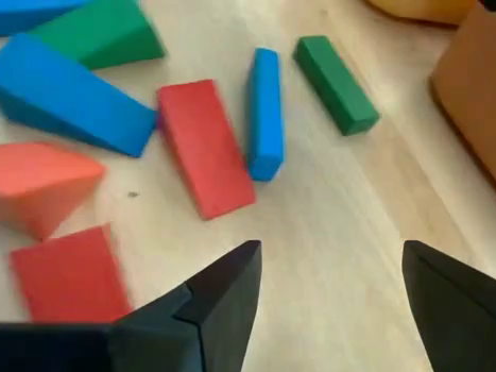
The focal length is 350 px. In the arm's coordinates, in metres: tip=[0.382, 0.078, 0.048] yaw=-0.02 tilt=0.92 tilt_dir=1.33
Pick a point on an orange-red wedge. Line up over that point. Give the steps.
Orange-red wedge: at (21, 191)
Where the gripper would land: (286, 295)
Offset right in the picture ≈ -0.097 m
Offset up in the picture ≈ 0.015 m
Picture right, in the arm's axes = (cos(yaw), sin(yaw)) = (cos(-0.02), sin(-0.02)) = (1.000, -0.020)
Picture up, in the arm's axes = (-sin(yaw), cos(yaw)) = (0.020, 1.000)
Move = offset right * picture right + offset up * picture up = -0.097 * (1.000, -0.020) + 0.015 * (0.020, 1.000) = (-0.097, 0.017) m
Target = tip + move = (0.382, 0.078) + (-0.097, 0.017) = (0.285, 0.095) m
Length of the move = sqrt((-0.097)^2 + 0.017^2) = 0.098 m
Lined up to begin with (within 0.02 m)? 0.098 >= 0.02, so no
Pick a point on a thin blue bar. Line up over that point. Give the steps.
Thin blue bar: at (266, 112)
Where the gripper would land: (286, 295)
Offset right in the picture ≈ -0.019 m
Offset up in the picture ≈ 0.085 m
Picture right, in the arm's axes = (cos(yaw), sin(yaw)) = (cos(-0.02), sin(-0.02)) = (1.000, -0.020)
Picture up, in the arm's axes = (-sin(yaw), cos(yaw)) = (0.020, 1.000)
Move = offset right * picture right + offset up * picture up = -0.019 * (1.000, -0.020) + 0.085 * (0.020, 1.000) = (-0.017, 0.085) m
Target = tip + move = (0.382, 0.078) + (-0.017, 0.085) = (0.365, 0.163) m
Length of the move = sqrt((-0.017)^2 + 0.085^2) = 0.087 m
Lined up to begin with (within 0.02 m)? 0.087 >= 0.02, so no
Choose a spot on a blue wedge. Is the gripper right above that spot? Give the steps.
Blue wedge: at (64, 96)
Where the gripper would land: (286, 295)
Offset right in the picture ≈ -0.107 m
Offset up in the picture ≈ 0.072 m
Picture right, in the arm's axes = (cos(yaw), sin(yaw)) = (cos(-0.02), sin(-0.02)) = (1.000, -0.020)
Picture up, in the arm's axes = (-sin(yaw), cos(yaw)) = (0.020, 1.000)
Move = offset right * picture right + offset up * picture up = -0.107 * (1.000, -0.020) + 0.072 * (0.020, 1.000) = (-0.106, 0.074) m
Target = tip + move = (0.382, 0.078) + (-0.106, 0.074) = (0.276, 0.152) m
Length of the move = sqrt((-0.106)^2 + 0.074^2) = 0.129 m
Lined up (within 0.02 m)? 0.129 >= 0.02, so no
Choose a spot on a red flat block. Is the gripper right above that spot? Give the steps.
Red flat block: at (205, 148)
Where the gripper would land: (286, 295)
Offset right in the picture ≈ -0.045 m
Offset up in the picture ≈ 0.061 m
Picture right, in the arm's axes = (cos(yaw), sin(yaw)) = (cos(-0.02), sin(-0.02)) = (1.000, -0.020)
Picture up, in the arm's axes = (-sin(yaw), cos(yaw)) = (0.020, 1.000)
Move = offset right * picture right + offset up * picture up = -0.045 * (1.000, -0.020) + 0.061 * (0.020, 1.000) = (-0.044, 0.062) m
Target = tip + move = (0.382, 0.078) + (-0.044, 0.062) = (0.338, 0.140) m
Length of the move = sqrt((-0.044)^2 + 0.062^2) = 0.076 m
Lined up (within 0.02 m)? 0.076 >= 0.02, so no
